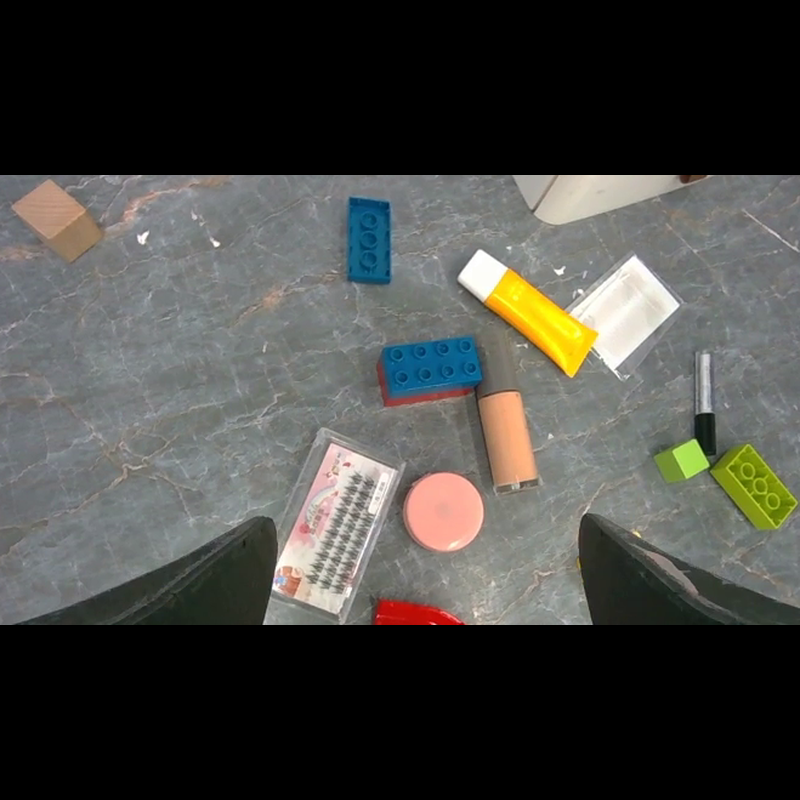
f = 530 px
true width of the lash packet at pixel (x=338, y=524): 2.6 inches
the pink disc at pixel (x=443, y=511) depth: 14.2 inches
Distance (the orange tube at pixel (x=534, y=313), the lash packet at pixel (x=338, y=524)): 8.5 inches
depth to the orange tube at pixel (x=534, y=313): 15.7 inches
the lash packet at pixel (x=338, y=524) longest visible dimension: 4.6 inches
